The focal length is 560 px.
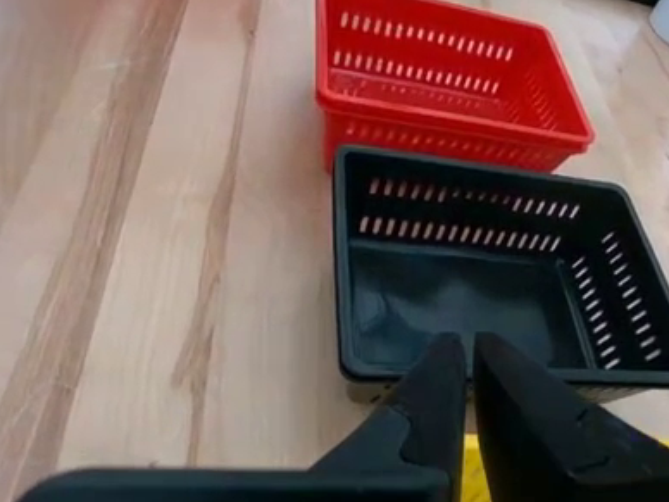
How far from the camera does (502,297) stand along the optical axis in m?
0.286

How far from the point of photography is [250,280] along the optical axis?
0.886ft

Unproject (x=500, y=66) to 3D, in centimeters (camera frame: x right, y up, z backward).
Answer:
(11.4, 12.6, -36.9)

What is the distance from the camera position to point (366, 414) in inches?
9.39

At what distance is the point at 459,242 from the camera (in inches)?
11.47

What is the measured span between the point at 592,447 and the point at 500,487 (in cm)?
2.7

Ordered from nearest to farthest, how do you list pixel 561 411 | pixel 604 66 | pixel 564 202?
pixel 561 411 < pixel 564 202 < pixel 604 66

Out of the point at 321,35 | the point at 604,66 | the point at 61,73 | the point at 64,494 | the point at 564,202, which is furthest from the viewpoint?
the point at 604,66

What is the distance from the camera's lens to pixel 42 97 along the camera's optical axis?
0.316 m

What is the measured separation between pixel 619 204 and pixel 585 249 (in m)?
0.031

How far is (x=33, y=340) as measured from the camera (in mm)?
236

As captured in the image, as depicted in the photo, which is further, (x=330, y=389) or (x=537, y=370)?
(x=330, y=389)

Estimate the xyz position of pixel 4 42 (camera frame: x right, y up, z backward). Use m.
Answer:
(-0.180, 0.115, -0.336)

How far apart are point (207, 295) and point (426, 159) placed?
118 millimetres

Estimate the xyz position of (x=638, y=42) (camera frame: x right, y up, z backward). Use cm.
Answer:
(29.8, 20.5, -51.1)

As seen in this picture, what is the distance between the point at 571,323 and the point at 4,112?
31.1 cm

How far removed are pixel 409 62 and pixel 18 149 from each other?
0.228 m

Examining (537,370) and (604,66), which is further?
(604,66)

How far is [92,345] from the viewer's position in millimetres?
238

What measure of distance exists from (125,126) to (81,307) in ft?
0.366

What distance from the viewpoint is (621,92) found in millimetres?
448

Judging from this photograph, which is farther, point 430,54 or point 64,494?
point 430,54

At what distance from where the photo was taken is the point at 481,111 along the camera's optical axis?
384mm
